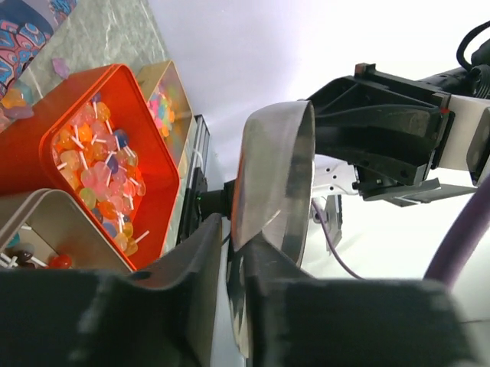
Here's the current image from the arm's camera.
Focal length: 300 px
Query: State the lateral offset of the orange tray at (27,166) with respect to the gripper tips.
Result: Left: 14.7 cm.
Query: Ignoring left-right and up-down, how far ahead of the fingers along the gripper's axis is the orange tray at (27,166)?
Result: 6.0 cm.
